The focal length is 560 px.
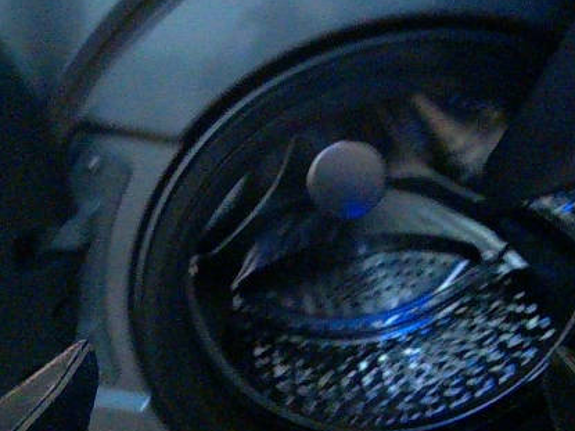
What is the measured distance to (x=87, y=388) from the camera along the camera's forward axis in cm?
8.9

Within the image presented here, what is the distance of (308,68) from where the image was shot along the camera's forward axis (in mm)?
300

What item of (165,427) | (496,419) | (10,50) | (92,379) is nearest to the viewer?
(92,379)

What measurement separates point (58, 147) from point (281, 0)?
0.143 metres

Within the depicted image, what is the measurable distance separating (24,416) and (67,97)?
249 millimetres

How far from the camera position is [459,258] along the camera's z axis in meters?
0.818

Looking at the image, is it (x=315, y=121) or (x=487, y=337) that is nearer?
(x=315, y=121)

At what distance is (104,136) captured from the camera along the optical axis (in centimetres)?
30.7

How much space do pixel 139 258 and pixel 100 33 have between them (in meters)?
0.130

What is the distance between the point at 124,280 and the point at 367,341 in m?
0.544

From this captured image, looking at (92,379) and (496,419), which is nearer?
(92,379)

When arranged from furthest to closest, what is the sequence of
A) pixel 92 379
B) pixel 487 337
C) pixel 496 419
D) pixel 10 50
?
1. pixel 487 337
2. pixel 496 419
3. pixel 10 50
4. pixel 92 379

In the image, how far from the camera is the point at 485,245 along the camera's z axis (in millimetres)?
813

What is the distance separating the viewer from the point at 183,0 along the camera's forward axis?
0.908 ft

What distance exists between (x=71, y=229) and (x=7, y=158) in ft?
0.213

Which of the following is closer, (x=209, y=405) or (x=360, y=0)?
(x=360, y=0)

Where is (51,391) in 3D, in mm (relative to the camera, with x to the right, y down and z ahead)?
(-35, 26, 78)

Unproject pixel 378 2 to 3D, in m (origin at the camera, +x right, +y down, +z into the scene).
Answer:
(0.046, -0.107, 0.288)

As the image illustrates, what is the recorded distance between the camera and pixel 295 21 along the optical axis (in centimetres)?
28.8

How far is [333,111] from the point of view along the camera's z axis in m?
0.316

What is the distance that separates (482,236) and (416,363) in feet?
0.691

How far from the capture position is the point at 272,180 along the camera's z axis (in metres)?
0.759

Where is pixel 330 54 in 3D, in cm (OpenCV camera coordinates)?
(2.2, -8.4, 29.9)
